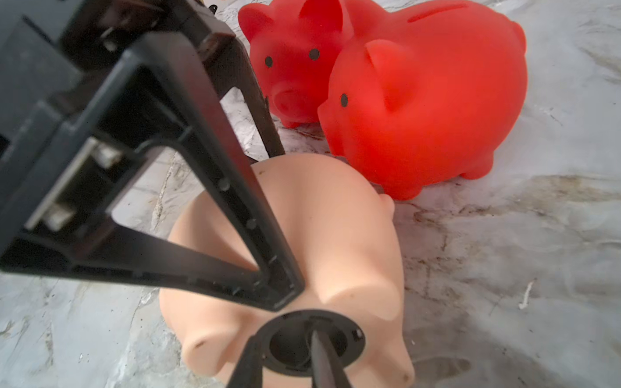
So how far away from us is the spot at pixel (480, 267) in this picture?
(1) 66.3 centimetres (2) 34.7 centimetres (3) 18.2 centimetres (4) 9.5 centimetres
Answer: 3
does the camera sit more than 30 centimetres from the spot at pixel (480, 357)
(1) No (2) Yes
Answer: 1
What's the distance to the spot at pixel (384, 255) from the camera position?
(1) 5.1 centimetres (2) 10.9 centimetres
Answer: 2
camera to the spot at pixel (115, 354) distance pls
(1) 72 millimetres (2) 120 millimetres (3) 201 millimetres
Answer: 3
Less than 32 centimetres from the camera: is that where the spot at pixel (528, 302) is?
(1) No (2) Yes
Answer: 2
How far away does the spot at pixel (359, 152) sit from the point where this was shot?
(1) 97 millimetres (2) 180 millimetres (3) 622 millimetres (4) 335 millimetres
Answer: 2
